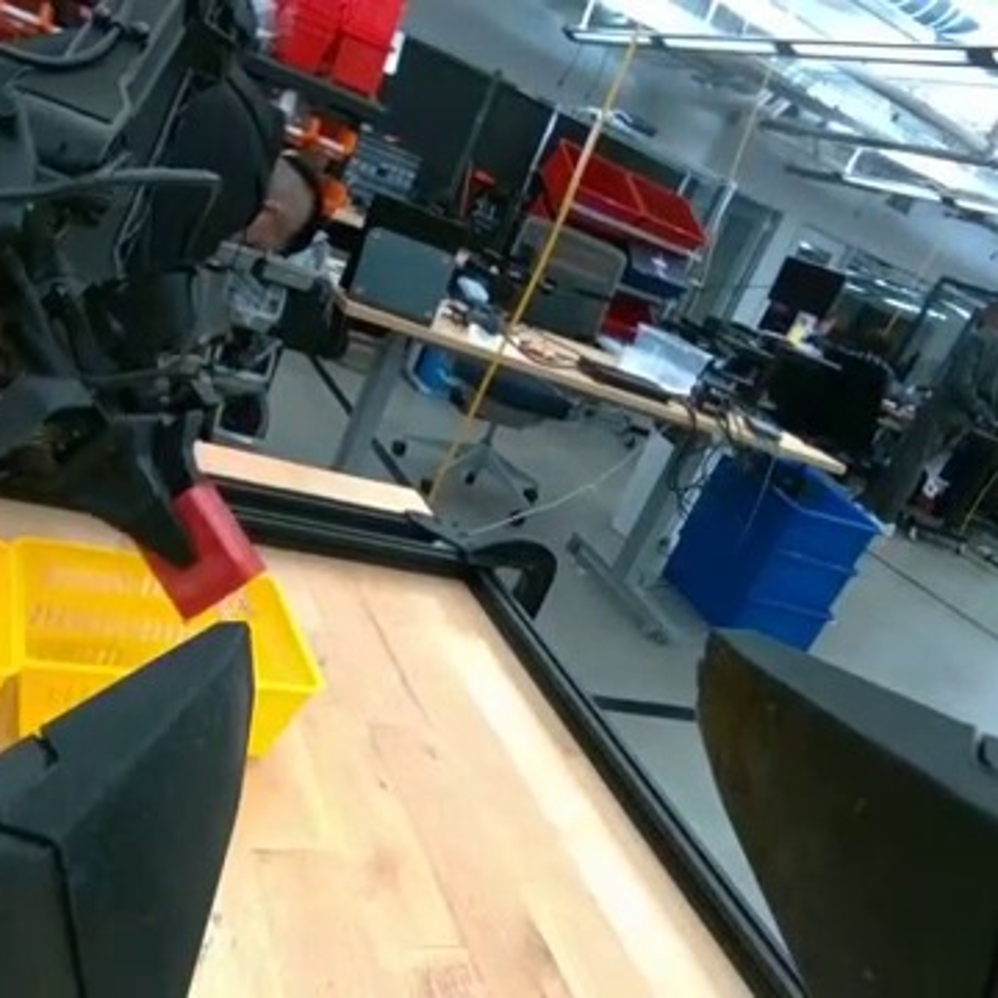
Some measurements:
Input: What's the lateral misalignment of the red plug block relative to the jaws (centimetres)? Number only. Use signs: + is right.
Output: -9
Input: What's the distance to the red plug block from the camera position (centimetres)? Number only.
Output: 44
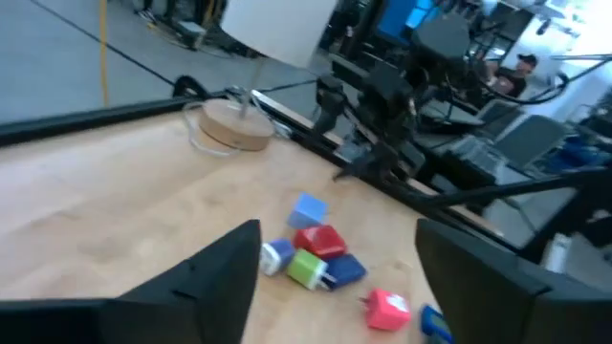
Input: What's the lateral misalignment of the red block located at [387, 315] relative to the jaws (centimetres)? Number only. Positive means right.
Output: +7
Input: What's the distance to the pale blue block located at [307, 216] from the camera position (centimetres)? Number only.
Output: 42
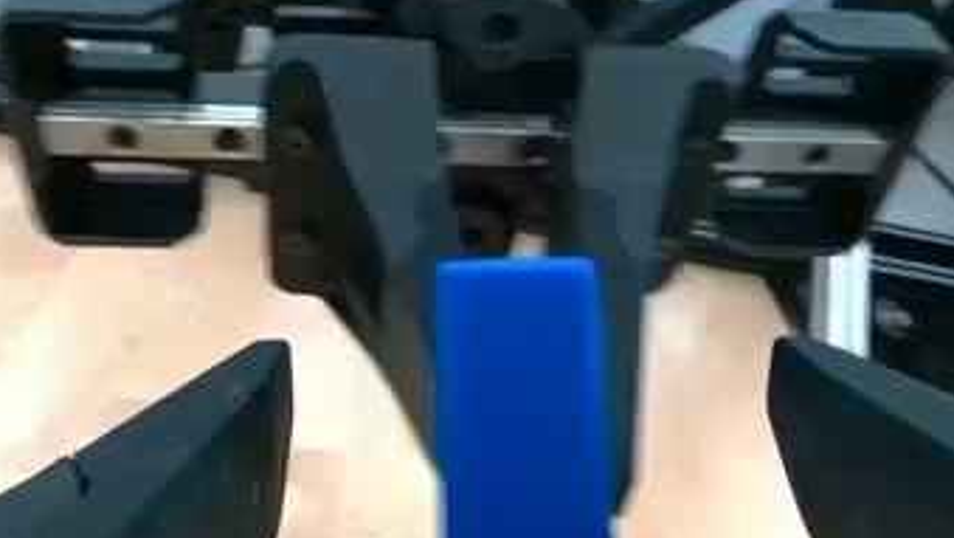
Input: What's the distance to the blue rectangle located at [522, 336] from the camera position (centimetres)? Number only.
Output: 9
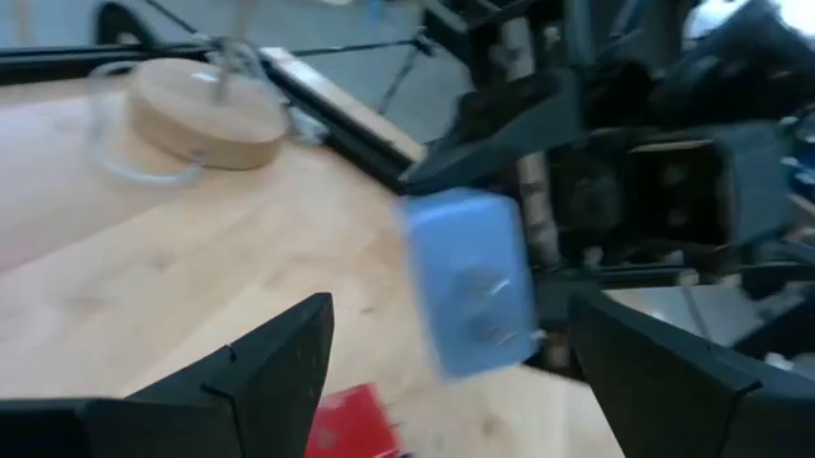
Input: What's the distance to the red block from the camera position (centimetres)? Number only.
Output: 23
